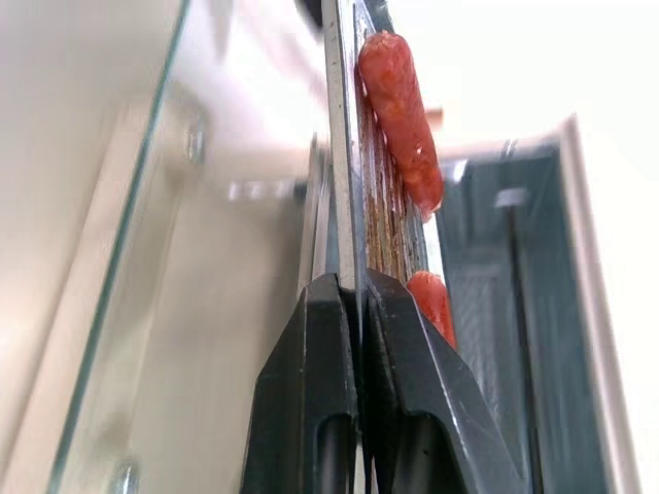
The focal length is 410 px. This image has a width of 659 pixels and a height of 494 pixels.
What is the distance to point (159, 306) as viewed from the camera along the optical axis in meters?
0.205

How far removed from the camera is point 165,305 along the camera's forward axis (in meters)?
0.209

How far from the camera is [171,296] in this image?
21.4 cm

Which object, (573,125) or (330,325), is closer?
(330,325)

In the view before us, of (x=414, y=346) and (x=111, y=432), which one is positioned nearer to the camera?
(x=414, y=346)

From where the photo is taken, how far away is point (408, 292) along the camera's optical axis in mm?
73

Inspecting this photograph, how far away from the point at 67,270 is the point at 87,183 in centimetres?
3.9

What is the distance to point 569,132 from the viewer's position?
0.683 ft

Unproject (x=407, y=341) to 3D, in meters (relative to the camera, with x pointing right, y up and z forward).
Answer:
(0.013, -0.015, 0.064)

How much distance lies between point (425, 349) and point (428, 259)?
13.4 centimetres

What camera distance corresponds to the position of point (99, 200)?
179 millimetres

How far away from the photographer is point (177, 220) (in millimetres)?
224

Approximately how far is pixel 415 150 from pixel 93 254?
0.460 ft

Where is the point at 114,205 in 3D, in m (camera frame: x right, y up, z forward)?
(-0.096, 0.019, 0.185)

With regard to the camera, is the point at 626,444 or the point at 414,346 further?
the point at 626,444

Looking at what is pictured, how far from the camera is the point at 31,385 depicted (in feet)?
0.480

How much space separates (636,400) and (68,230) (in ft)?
0.802
